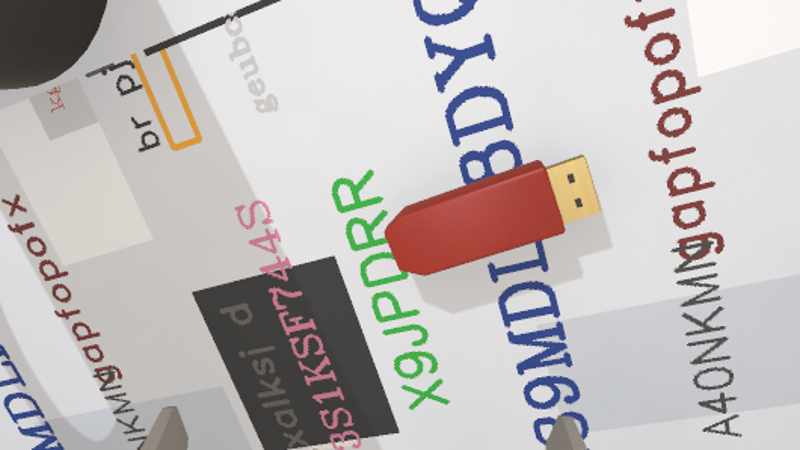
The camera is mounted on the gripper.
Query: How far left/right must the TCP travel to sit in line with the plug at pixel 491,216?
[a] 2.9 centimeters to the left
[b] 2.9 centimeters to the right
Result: b
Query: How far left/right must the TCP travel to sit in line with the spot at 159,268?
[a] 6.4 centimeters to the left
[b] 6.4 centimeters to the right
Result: a
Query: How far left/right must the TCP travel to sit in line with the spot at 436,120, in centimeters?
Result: 1.7 centimeters to the right
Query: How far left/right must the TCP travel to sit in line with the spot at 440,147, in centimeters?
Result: 1.8 centimeters to the right
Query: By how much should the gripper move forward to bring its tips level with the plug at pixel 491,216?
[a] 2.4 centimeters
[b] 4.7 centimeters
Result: a
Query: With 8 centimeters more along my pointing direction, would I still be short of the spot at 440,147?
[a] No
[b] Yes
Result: a
